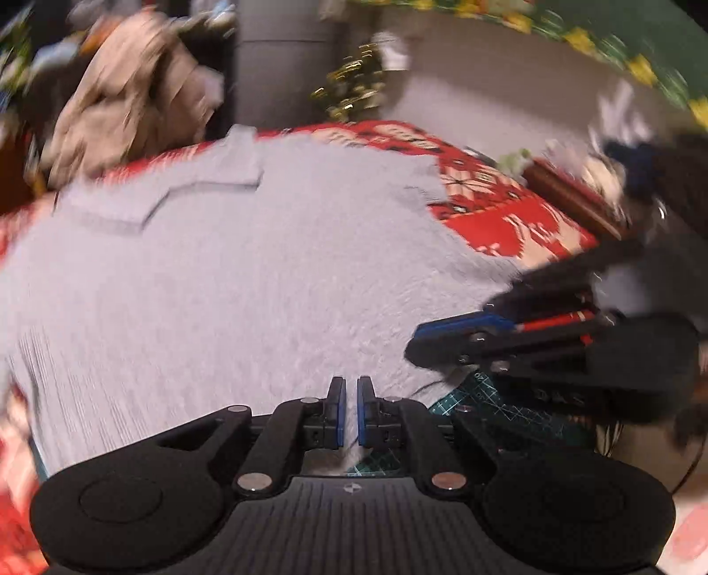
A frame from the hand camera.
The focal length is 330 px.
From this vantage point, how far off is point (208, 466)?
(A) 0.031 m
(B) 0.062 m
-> B
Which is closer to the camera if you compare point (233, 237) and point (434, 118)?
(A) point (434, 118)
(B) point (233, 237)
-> B
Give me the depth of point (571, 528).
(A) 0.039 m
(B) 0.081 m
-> A
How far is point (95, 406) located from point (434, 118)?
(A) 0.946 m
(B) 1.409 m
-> B
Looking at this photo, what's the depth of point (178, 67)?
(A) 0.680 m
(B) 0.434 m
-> A
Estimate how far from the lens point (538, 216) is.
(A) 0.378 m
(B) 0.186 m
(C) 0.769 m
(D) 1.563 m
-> A
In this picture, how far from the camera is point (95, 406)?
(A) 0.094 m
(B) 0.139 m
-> B
